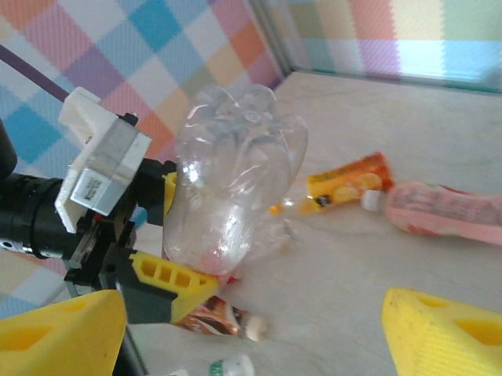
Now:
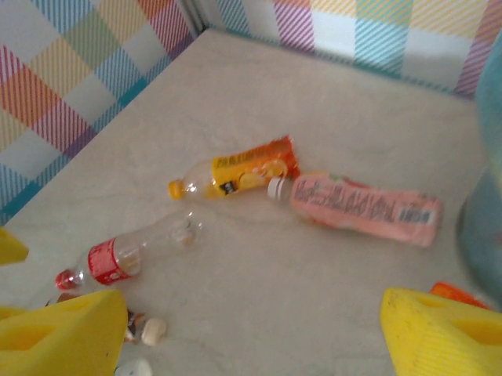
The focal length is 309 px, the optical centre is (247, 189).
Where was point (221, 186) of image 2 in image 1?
[316, 200]
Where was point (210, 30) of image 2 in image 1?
[297, 71]
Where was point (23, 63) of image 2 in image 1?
[151, 109]
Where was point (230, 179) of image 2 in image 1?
[325, 193]
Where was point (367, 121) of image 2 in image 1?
[463, 135]
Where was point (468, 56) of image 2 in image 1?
out of view
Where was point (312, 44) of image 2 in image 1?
[399, 71]
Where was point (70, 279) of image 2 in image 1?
hidden
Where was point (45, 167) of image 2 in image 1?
hidden
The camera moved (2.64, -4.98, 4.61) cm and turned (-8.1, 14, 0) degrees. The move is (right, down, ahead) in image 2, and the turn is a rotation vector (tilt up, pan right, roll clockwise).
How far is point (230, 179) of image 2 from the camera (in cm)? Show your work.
Match in image 1: (325, 193)
Lens distortion: small
Without the rotation = (325, 193) rotated by (8.1, -14, 0) degrees = (248, 149)
Parallax in y = 149 - 179 = -30 px
Pixels from centre = 149 - 189 = -40 px
Depth = (focal length * move down - pixels from centre * move ahead) / parallax = (309 * (-4.98) - (-40) * 4.61) / (-30) = (-1538.82 - (-184.4)) / (-30) = -1354.42 / (-30) = 45.1 cm
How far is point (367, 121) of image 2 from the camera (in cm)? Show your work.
Match in image 1: (463, 135)
Lens distortion: small
Without the rotation = (463, 135) rotated by (8.1, -14, 0) degrees = (370, 98)
Parallax in y = 98 - 121 = -23 px
Pixels from centre = 98 - 189 = -91 px
Depth = (focal length * move down - pixels from centre * move ahead) / parallax = (309 * (-4.98) - (-91) * 4.61) / (-23) = (-1538.82 - (-419.51)) / (-23) = -1119.31 / (-23) = 48.7 cm
